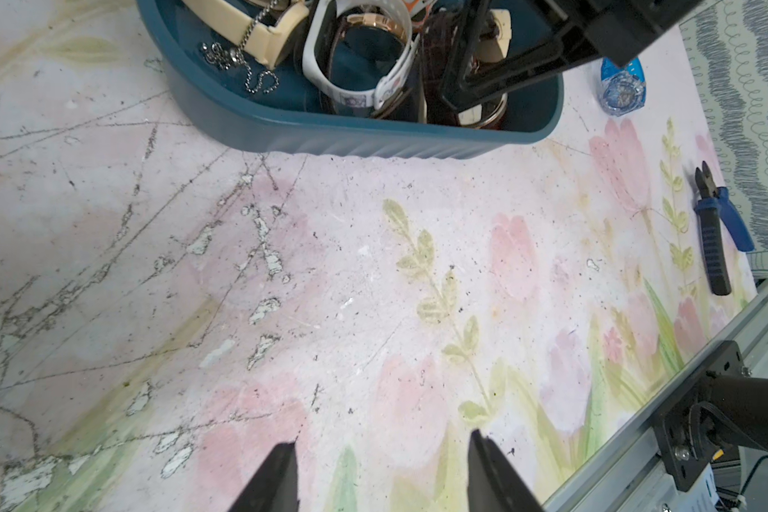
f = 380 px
Right now, the blue watch is 16.5 in from the gripper tips.
